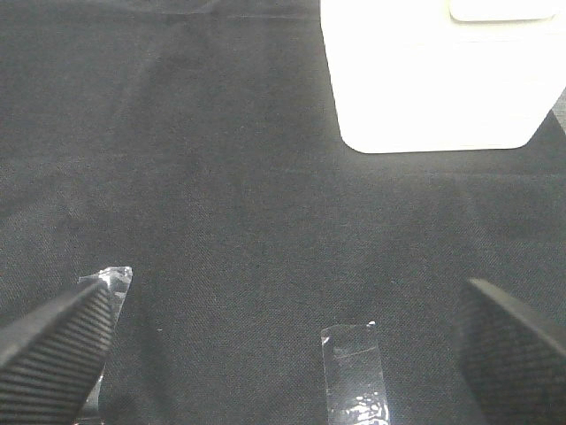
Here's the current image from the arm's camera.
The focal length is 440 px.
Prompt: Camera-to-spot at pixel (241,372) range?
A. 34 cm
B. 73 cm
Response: A

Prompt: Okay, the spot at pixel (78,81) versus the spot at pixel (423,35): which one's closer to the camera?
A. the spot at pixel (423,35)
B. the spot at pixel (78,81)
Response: A

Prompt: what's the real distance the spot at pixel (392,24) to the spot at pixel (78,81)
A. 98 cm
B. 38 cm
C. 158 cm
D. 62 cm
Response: B

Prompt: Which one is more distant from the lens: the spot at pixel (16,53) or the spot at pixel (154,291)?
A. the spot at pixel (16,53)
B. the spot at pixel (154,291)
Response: A

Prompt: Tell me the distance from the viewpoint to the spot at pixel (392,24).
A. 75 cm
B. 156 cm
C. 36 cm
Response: C

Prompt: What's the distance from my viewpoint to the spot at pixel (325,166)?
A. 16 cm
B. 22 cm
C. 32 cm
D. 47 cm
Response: D

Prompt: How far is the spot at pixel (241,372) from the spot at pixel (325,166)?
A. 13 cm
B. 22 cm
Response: B

